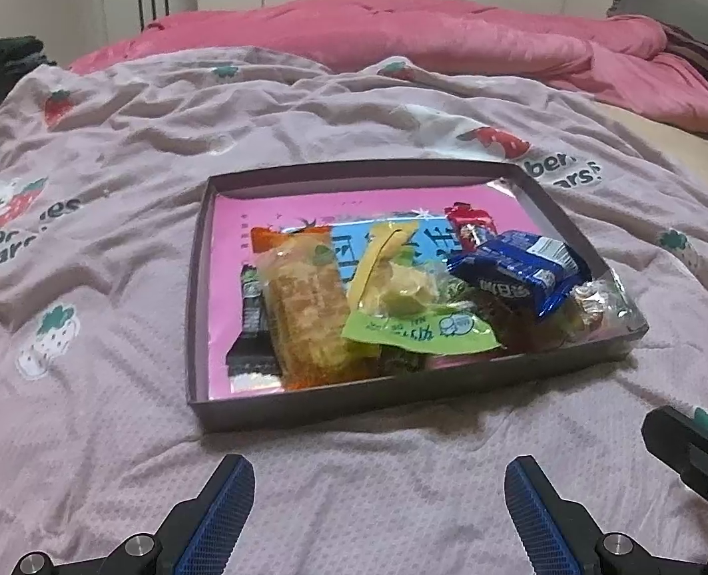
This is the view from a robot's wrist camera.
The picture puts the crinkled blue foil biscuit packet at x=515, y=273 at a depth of 20.8 centimeters.
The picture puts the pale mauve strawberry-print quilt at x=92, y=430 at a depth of 19.3 centimeters.
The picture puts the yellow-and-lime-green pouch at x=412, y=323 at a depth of 22.5 centimeters.
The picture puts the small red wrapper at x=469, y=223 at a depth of 29.5 centimeters.
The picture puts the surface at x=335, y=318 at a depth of 21.8 centimeters.
